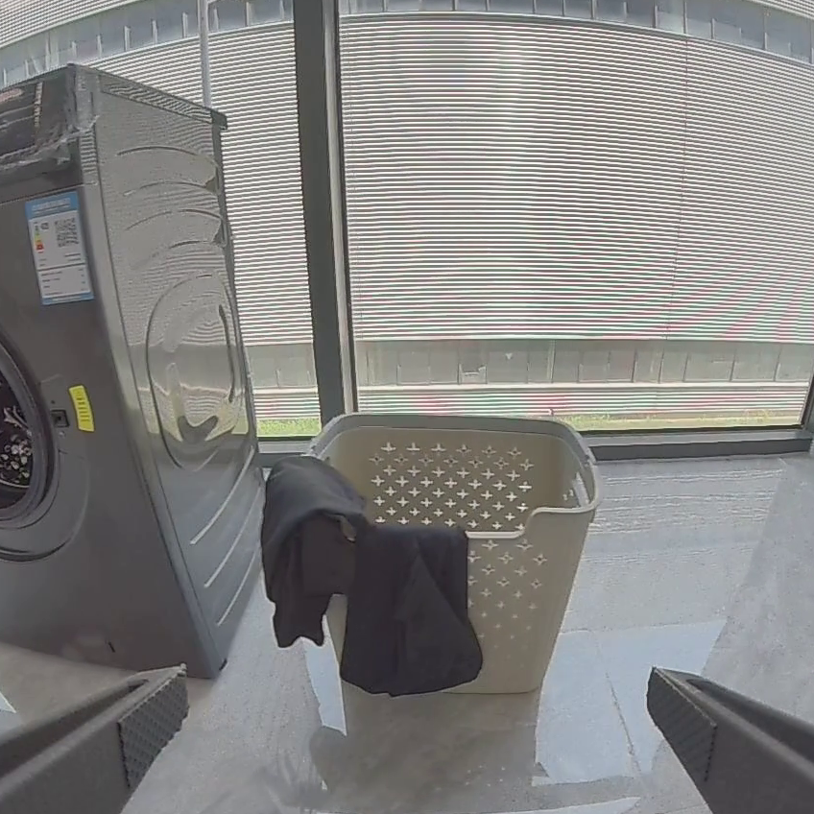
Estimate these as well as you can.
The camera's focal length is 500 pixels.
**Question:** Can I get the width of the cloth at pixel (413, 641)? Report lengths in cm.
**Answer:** I'd estimate 13.9 cm.

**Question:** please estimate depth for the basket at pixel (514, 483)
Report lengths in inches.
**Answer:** Roughly 31.1 in.

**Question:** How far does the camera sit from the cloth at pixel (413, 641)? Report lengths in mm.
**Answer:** 540 mm.

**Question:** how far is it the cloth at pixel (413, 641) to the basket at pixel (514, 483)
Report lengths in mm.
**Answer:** Best guess: 338 mm.

